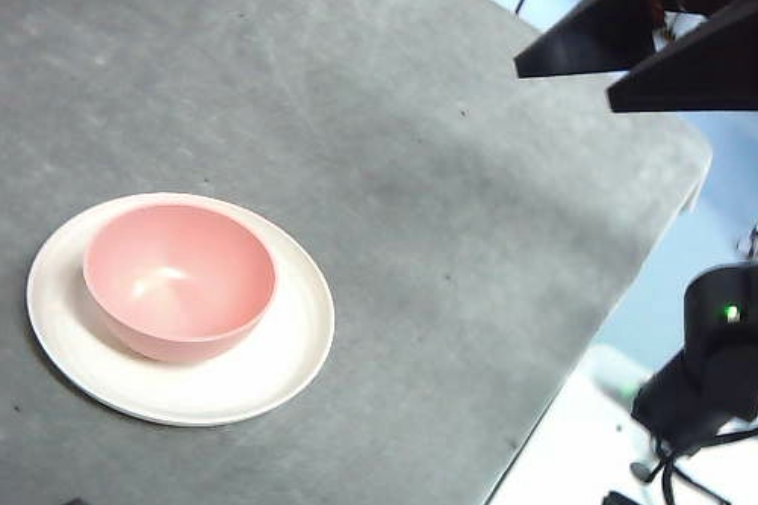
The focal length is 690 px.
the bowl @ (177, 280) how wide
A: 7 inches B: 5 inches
B: 5 inches
